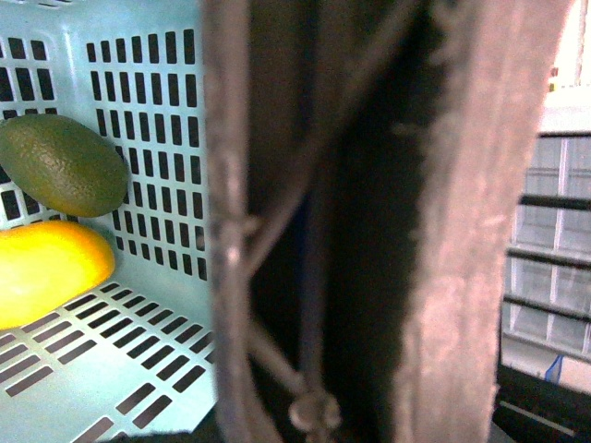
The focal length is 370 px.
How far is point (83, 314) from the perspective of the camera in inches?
10.87

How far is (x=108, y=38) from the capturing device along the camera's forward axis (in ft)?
0.805

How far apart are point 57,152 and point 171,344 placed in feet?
0.483

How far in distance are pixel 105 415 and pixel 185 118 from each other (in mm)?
185

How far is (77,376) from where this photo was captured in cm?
22.8

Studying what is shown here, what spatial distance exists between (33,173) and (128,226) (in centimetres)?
7.9

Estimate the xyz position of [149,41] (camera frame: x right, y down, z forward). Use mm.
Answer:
(-94, -119, 235)

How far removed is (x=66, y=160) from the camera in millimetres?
235

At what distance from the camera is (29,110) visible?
25.5 centimetres

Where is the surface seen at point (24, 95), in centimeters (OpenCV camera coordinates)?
(-18.6, -9.0, 25.1)

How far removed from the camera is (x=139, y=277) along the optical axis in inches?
11.99

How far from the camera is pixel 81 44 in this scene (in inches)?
10.05

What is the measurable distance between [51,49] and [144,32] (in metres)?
0.076

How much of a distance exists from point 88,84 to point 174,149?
0.275 feet

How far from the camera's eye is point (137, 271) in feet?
0.998

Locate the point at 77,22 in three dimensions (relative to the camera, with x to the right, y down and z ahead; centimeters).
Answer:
(-14.8, -13.8, 24.7)

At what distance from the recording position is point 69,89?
26.7cm

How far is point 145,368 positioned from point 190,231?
9.7cm
